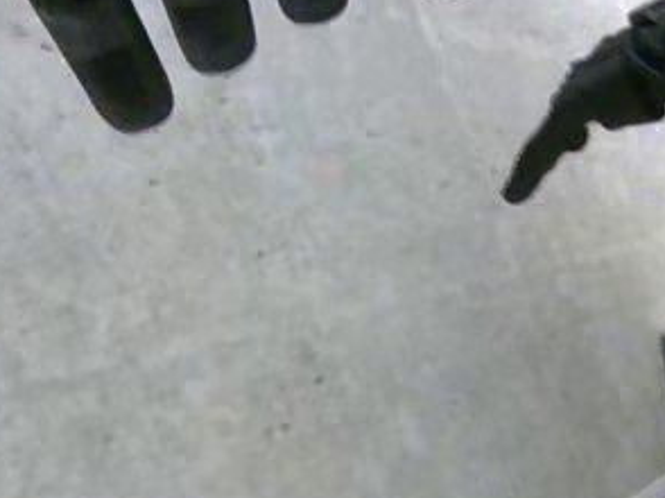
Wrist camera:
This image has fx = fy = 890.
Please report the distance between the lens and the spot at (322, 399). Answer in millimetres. Roughly 923 millimetres.
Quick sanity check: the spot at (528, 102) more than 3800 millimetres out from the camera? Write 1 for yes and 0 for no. 0
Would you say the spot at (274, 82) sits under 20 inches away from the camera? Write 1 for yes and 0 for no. 0
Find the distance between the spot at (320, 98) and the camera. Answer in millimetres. I'd estimate 1094 millimetres.
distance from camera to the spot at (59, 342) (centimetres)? Its depth is about 74.2 centimetres.
